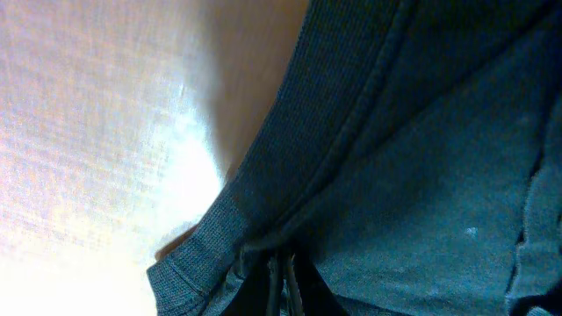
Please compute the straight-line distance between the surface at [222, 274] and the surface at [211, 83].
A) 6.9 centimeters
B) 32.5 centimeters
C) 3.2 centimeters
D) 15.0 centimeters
A
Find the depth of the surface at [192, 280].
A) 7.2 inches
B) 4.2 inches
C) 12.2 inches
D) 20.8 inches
B
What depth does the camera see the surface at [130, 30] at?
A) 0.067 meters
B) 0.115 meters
A
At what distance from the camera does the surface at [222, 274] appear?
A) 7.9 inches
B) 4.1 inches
B
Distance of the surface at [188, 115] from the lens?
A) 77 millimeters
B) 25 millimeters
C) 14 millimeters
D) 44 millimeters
A
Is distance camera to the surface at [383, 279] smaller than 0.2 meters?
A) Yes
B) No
A
